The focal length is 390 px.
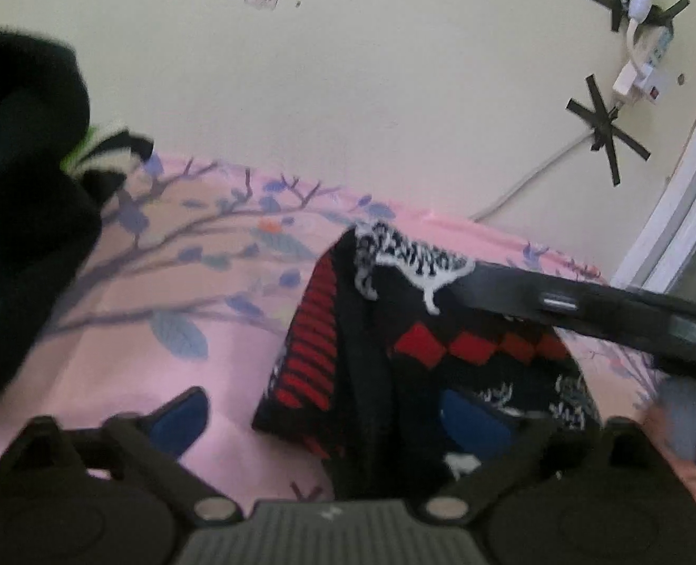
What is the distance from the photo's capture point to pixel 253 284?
281 mm

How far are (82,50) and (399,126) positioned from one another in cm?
39.9

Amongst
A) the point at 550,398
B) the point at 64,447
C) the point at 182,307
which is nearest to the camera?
the point at 64,447

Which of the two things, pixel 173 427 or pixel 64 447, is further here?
pixel 173 427

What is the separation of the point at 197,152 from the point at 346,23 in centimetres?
22.9

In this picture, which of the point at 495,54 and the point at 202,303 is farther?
the point at 495,54

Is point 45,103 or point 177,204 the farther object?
point 177,204

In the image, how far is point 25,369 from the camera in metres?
0.151

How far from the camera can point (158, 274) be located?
25.3 centimetres

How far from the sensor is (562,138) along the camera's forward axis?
1.597 feet

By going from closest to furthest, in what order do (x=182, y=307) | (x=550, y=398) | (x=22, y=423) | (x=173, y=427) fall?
1. (x=173, y=427)
2. (x=22, y=423)
3. (x=550, y=398)
4. (x=182, y=307)

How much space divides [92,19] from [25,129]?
325 mm

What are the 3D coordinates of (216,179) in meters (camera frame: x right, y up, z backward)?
(-0.150, 0.120, -0.425)

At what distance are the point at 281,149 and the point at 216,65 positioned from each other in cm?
13.0

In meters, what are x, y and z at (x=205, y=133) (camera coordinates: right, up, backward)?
(-0.164, 0.176, -0.417)

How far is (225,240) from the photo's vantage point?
0.320 metres

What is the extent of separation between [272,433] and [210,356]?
62 mm

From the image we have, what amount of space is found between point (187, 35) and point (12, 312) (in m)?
0.361

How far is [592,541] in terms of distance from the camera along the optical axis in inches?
1.68

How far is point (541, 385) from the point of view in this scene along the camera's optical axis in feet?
0.703

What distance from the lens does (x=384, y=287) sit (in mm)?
221

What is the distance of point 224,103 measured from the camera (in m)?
0.402

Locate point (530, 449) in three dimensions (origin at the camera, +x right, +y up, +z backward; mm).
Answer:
(42, -37, -76)
